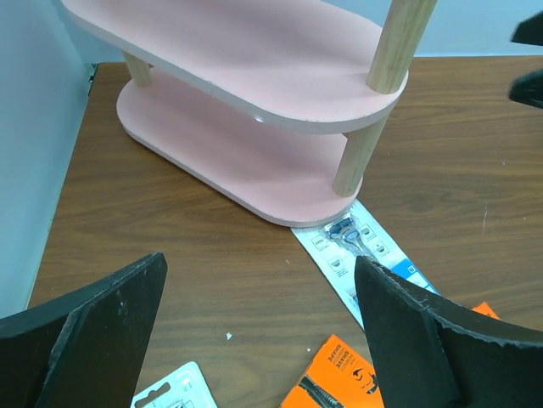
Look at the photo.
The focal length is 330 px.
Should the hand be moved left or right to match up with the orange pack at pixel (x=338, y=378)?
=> To bring the tool in line with the orange pack at pixel (x=338, y=378), nudge it right.
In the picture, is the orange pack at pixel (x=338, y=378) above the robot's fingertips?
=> No.
